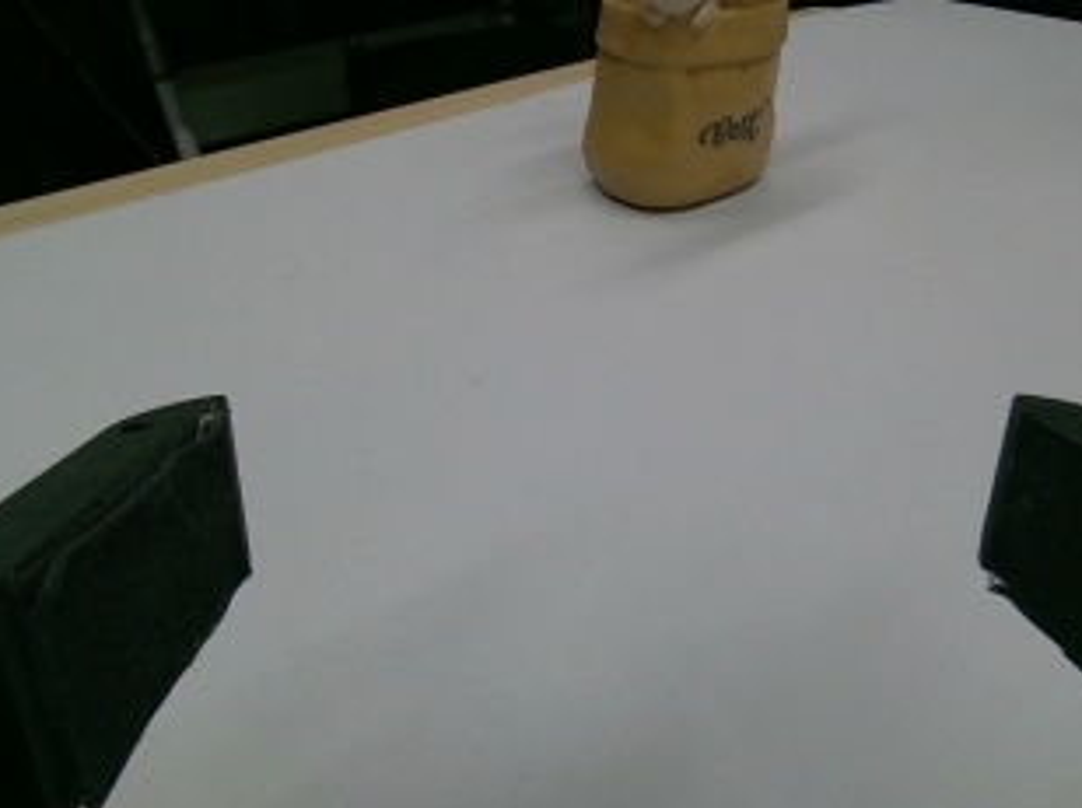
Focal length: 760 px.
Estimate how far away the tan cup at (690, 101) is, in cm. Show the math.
Actual size: about 8.0 cm
Edge pixels: (593, 90), (777, 112)
Size in pixels = sqrt((777 - 593)^2 + (112 - 90)^2) = 185 px
Distance = focal length * actual size / size in pixels = 760 * 8.0 / 185 = 32.9 cm
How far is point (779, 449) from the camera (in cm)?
21.5
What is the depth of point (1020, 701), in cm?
15.4
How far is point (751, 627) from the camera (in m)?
0.170
